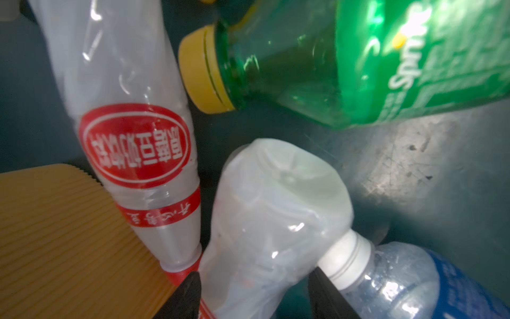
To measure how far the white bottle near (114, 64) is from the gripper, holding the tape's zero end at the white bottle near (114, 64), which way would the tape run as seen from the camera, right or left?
Right.
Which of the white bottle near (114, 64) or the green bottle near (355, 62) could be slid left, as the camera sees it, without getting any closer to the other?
The white bottle.
